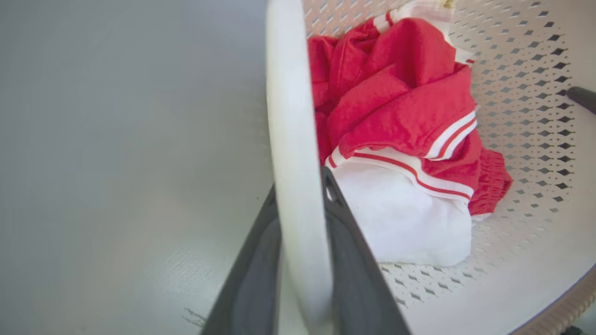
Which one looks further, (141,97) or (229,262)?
(229,262)

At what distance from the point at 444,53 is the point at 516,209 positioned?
0.155 metres

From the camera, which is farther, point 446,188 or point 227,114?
point 227,114

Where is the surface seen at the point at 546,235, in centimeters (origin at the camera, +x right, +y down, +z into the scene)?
(19.6, 6.0, 16.5)

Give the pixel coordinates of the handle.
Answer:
(294,140)

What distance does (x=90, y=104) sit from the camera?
16.2 cm

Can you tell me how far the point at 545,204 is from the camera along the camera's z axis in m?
0.181

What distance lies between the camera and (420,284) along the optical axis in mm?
160

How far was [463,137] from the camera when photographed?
151 mm

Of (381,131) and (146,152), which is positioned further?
(146,152)

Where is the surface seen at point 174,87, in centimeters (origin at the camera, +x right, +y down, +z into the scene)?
(-9.8, -5.8, 18.1)

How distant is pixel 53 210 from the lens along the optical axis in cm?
15.8

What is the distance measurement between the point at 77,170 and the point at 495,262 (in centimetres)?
32.1

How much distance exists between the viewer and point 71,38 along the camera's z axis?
0.155 meters

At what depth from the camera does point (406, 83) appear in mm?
153

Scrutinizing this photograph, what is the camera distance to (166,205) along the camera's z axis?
7.25 inches

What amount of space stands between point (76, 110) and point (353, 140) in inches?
7.90

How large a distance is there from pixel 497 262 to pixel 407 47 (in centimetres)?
17.4
